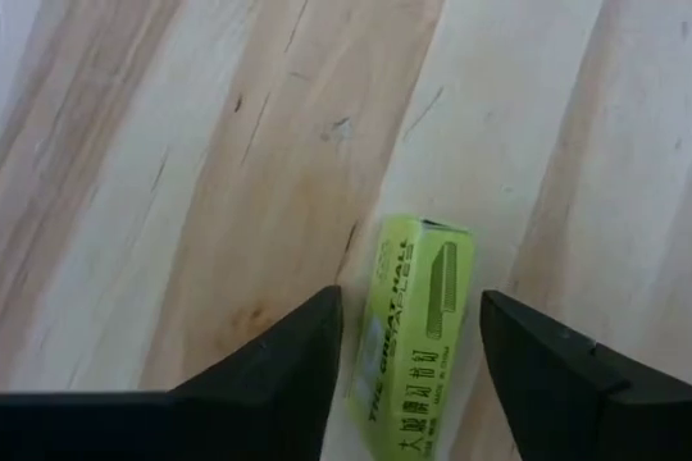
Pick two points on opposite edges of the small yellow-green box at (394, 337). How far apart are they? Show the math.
Real span ≈ 2.2 cm
Edges: (361, 331), (455, 350)
Apparent span = √((455 − 361)² + (350 − 331)²) = 96 px
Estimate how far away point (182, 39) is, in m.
0.086
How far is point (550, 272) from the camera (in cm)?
10.6
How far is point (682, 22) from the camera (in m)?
0.106
